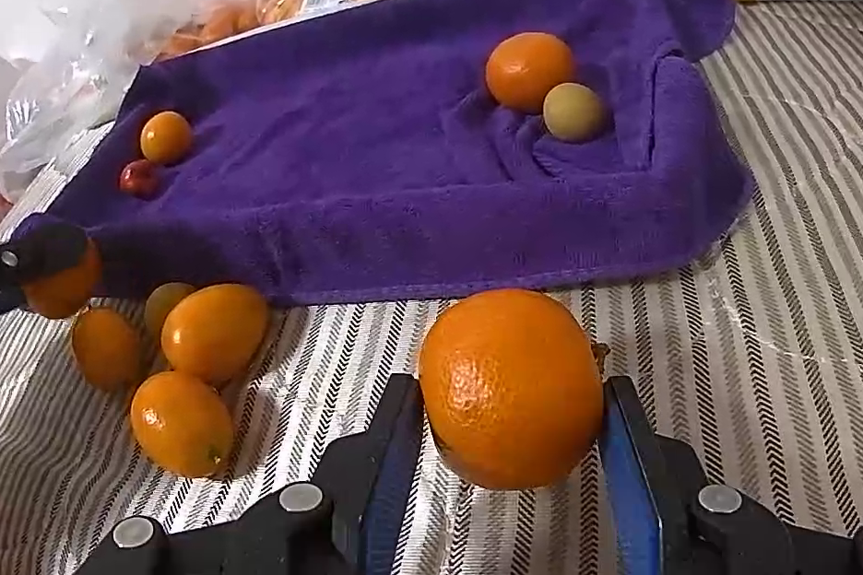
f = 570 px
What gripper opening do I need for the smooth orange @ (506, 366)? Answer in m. The real width of the smooth orange @ (506, 366) is roughly 0.035 meters.
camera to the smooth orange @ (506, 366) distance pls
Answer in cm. The smooth orange @ (506, 366) lies at roughly 10.5 centimeters from the camera.
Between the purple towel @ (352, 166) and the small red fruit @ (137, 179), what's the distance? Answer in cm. Measured point to point, the purple towel @ (352, 166) and the small red fruit @ (137, 179) are 14.4 centimeters apart.
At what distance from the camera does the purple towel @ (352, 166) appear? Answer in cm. Along the camera's viewing axis, the purple towel @ (352, 166) is 25.2 centimeters out.
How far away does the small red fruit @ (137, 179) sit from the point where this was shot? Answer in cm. Relative to the camera, the small red fruit @ (137, 179) sits at a depth of 27.5 centimeters.
